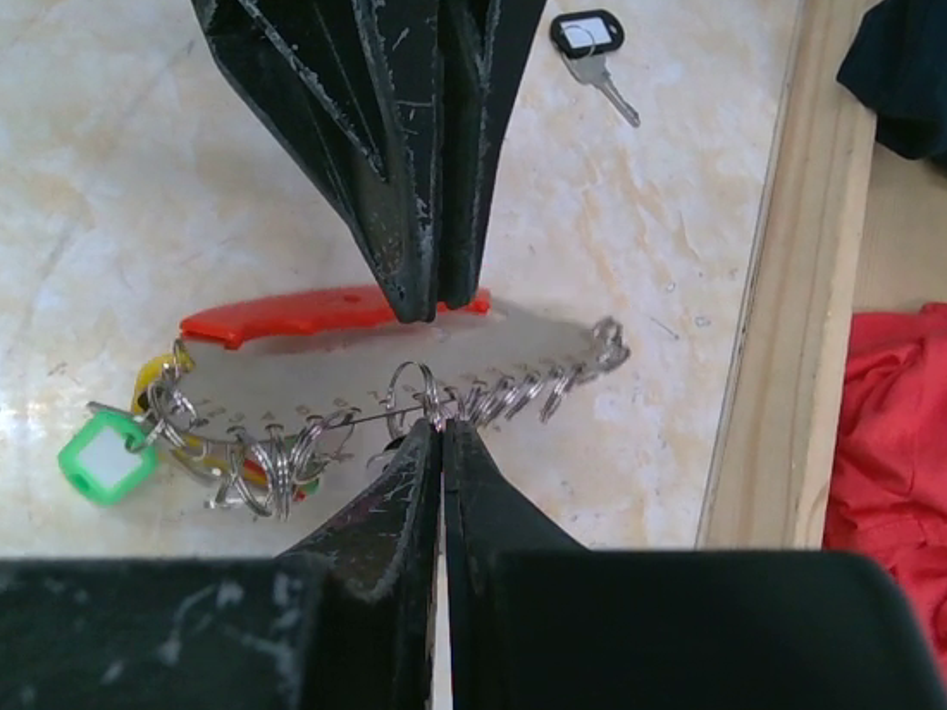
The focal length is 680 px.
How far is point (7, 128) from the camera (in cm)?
21.5
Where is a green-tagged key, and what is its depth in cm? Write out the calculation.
Pixel: (107, 460)
Endpoints: (81, 430), (136, 485)
Span in pixels = √((136 - 81)² + (485 - 430)²) = 78 px
True span ≈ 2.2 cm
Distance from the camera = focal length · true span / span in pixels = 680 · 2.2 / 78 = 19.2 cm
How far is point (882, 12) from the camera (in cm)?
33.2
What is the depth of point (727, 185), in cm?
36.3
